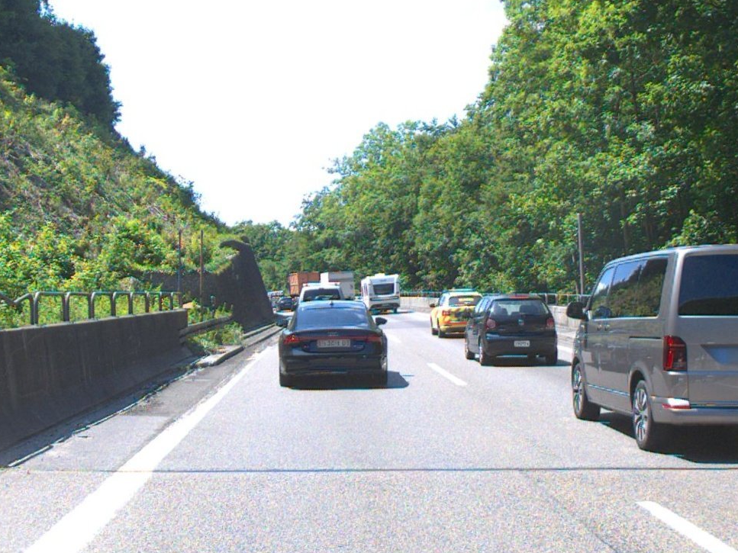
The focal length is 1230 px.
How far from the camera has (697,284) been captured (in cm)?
1121

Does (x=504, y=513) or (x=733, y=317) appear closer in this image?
(x=504, y=513)

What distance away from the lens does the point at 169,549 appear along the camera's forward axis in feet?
24.8

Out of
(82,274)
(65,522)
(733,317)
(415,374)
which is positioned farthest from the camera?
(82,274)

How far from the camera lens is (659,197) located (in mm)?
44758

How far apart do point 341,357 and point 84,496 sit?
10648mm

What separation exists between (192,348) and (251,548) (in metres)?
22.7

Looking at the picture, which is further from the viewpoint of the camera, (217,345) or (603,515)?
(217,345)

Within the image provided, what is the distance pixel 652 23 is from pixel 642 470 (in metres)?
21.3

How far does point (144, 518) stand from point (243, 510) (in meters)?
0.78

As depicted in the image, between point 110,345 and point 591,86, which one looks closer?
point 110,345

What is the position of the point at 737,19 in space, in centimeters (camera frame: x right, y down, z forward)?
(899, -598, 3044)

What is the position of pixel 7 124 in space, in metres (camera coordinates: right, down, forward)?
(-15.47, -6.17, 52.25)

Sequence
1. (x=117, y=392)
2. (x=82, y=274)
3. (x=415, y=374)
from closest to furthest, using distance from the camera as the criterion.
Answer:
1. (x=117, y=392)
2. (x=415, y=374)
3. (x=82, y=274)

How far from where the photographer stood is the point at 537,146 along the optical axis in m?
49.7

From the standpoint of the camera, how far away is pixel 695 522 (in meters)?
8.48

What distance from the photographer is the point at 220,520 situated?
8.46 metres

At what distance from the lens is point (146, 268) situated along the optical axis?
45751 mm

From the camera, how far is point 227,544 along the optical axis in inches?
302

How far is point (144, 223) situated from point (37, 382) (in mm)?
41299

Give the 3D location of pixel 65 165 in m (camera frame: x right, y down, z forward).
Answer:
(-14.20, -4.94, 57.29)

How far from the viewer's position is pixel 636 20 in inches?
1183

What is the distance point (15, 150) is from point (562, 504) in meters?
44.7
